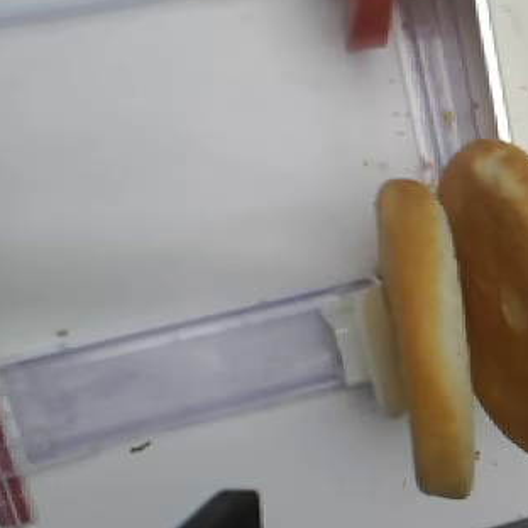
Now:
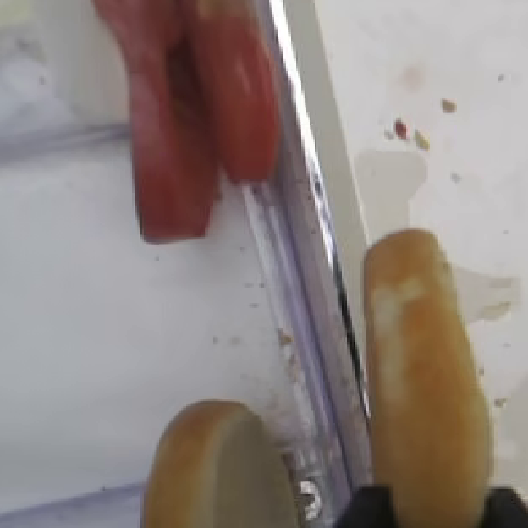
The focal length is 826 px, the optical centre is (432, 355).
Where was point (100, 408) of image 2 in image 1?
[263, 224]
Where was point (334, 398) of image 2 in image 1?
hidden
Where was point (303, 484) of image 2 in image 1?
hidden
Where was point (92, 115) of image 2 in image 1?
out of view
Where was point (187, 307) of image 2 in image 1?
[343, 130]
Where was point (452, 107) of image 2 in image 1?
out of view
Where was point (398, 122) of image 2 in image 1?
out of view
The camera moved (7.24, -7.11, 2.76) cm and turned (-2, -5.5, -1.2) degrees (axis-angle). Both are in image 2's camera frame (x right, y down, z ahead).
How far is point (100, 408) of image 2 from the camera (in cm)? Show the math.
Match in image 1: (263, 224)
Lens distortion: small
Corrected for the turn = (263, 224) rotated by (2, 5.5, 1.2) degrees = (347, 194)
Shift in x = 347 - 100 = 247 px
Pixels from centre = 347 - 432 = -85 px
Depth = (focal length * move right - pixels from centre * move ahead) / shift = (826 * 7.24 - (-85) * 2.76) / 247 = (5980.24 - (-234.6)) / 247 = 6214.84 / 247 = 25.2 cm
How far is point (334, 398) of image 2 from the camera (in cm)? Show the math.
Match in image 1: hidden, so can't triangulate
Depth ~ 26.0 cm
